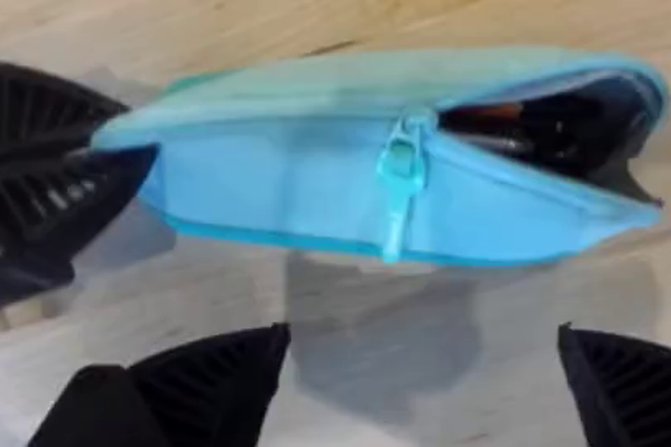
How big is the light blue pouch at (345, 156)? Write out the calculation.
Actual size: about 20.5 cm
Edges: (158, 156), (630, 156)
Size in pixels = 630 - 158 = 472 px
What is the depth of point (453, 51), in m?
0.234
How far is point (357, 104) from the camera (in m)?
0.208
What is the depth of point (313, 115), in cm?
21.0
